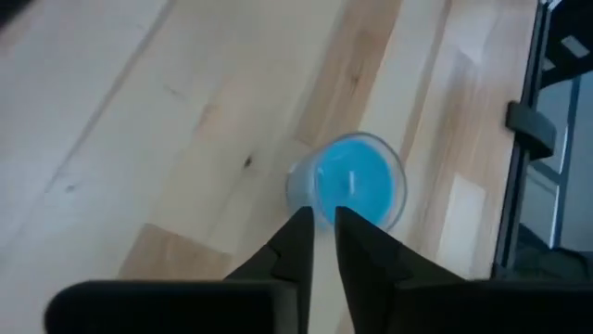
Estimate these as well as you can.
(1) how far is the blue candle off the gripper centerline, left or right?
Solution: right by 1.8 cm
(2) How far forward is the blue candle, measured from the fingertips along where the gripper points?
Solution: ~4.3 cm
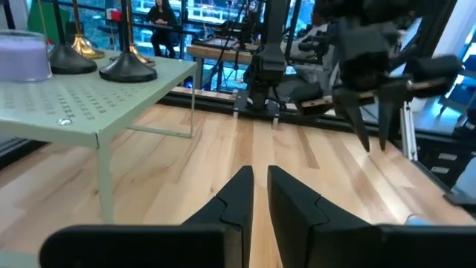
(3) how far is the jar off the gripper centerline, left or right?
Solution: left by 22.1 cm
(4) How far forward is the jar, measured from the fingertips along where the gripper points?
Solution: ~15.0 cm
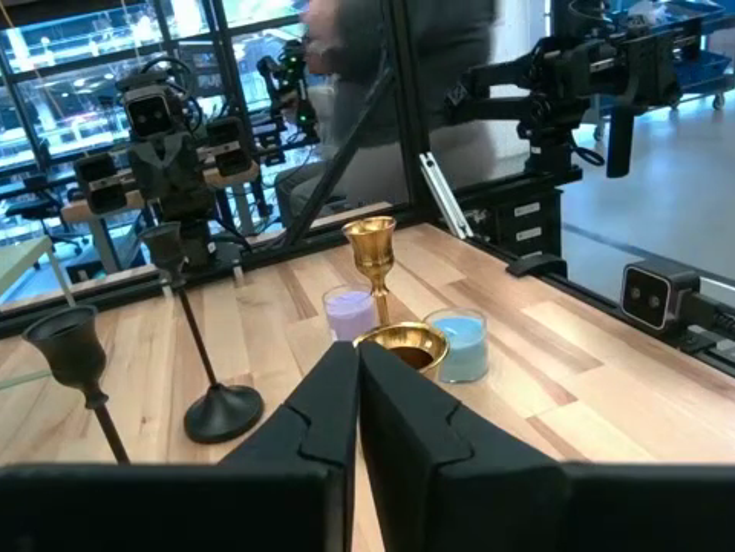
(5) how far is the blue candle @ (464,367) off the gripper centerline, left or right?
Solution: right by 10.9 cm
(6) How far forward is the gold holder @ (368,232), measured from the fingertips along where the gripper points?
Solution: ~18.3 cm
